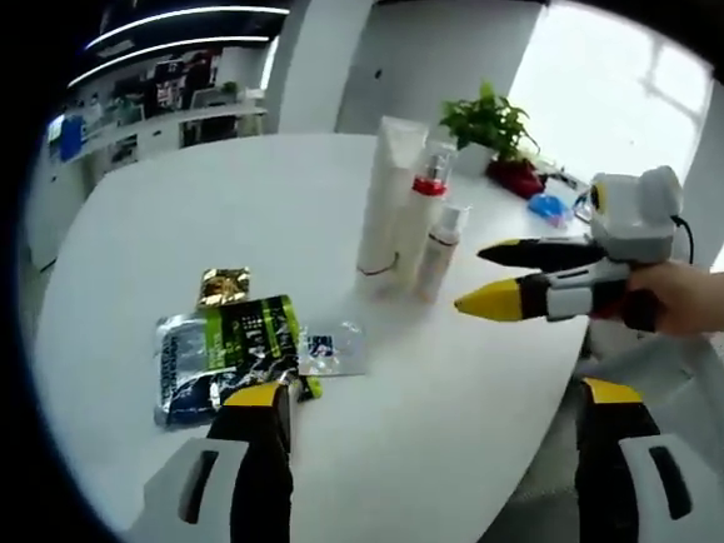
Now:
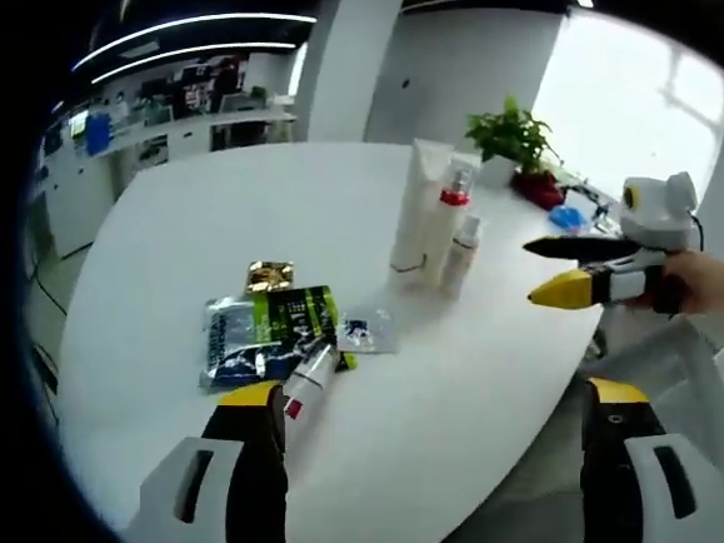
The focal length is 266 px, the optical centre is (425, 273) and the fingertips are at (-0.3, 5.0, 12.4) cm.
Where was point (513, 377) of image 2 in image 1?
[502, 390]
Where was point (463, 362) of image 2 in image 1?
[445, 378]
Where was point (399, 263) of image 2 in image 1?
[367, 265]
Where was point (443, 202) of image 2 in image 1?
[416, 191]
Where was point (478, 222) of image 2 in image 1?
[458, 214]
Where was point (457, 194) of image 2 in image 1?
[432, 182]
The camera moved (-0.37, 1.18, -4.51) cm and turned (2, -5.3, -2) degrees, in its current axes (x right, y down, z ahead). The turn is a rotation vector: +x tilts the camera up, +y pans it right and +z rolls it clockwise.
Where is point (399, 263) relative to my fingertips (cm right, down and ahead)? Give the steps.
Same point in image 1: (367, 265)
Lens distortion: small
With the camera's turn undone = (367, 265) rotated by (-2, 5.3, 2) degrees = (393, 273)
Parallax in y = 273 − 263 = 10 px
Pixels from centre = 273 − 273 = 0 px
Depth = (focal length × move down − pixels from centre × move ahead) / parallax = (266 × 1.18 − 0 × (-4.51)) / 10 = (313.88 − 0) / 10 = 313.88 / 10 = 31.4 cm
Right of the camera = (x − centre x) × depth / focal length = (399 − 425) × 31.4 / 266 = -3.1 cm
Down from the camera = (y − centre y) × depth / focal length = (263 − 273) × 31.4 / 266 = -1.2 cm
Offset = (right, down, depth) − fingertips = (-3.1, -1.2, 31.4) − (-0.3, 5.0, 12.4) = (-2.8, -6.2, 19.0) cm
If I closed now, would that point be between the fingertips? no
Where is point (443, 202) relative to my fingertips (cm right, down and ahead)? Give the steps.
Same point in image 1: (416, 191)
Lens distortion: small
With the camera's turn undone = (416, 191) rotated by (-2, 5.3, 2) degrees = (443, 201)
Parallax in y = 201 − 202 = -1 px, too small to triangulate
Estimated depth ≈ 30.4 cm
Right of the camera ≈ 2.1 cm
Down from the camera ≈ -8.4 cm
Offset = (right, down, depth) − fingertips = (2.1, -8.4, 30.4) − (-0.3, 5.0, 12.4) = (2.4, -13.4, 18.0) cm
If I closed now, would that point be between the fingertips? no
